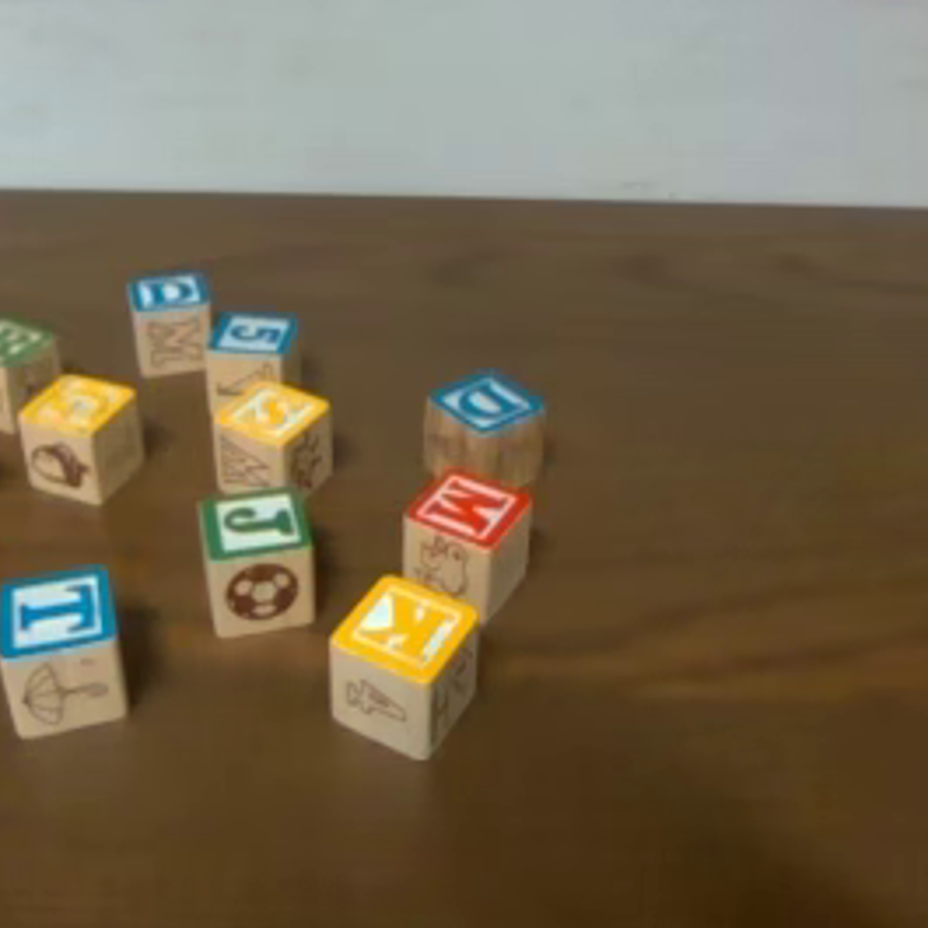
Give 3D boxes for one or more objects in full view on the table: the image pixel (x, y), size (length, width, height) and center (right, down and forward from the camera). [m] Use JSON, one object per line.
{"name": "wooden alphabet block", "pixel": [404, 667], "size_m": [0.032, 0.029, 0.031], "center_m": [-0.015, 0.056, 0.308]}
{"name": "wooden alphabet block", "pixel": [257, 548], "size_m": [0.031, 0.025, 0.031], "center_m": [-0.062, 0.030, 0.340]}

